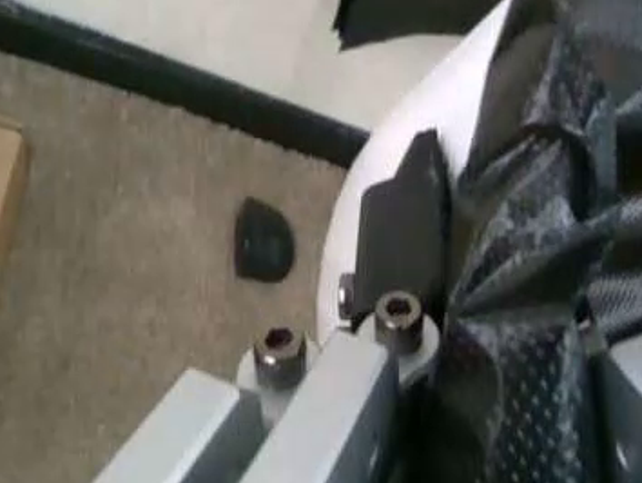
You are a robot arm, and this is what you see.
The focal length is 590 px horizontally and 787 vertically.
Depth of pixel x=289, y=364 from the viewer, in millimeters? Looking through the camera, pixel x=289, y=364 is about 95 millimeters away.
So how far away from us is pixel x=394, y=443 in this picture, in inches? From the viewpoint of this photo, pixel x=394, y=443 is 4 inches away.
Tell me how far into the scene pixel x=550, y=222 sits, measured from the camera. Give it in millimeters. The distance from the camera to pixel x=550, y=222 is 85 millimeters.
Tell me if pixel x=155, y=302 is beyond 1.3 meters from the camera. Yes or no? no
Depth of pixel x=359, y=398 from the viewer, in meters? The z-distance from the camera to pixel x=359, y=398 is 0.08 meters.
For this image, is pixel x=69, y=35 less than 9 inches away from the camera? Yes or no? no
